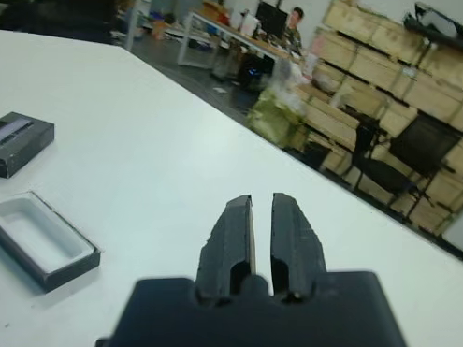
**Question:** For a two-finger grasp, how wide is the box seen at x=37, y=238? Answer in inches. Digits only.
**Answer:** 2.1

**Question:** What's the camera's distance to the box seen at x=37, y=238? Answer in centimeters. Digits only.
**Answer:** 25.7

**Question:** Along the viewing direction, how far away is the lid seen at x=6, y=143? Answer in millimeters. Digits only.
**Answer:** 310

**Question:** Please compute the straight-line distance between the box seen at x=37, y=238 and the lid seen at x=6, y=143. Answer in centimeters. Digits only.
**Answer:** 14.2

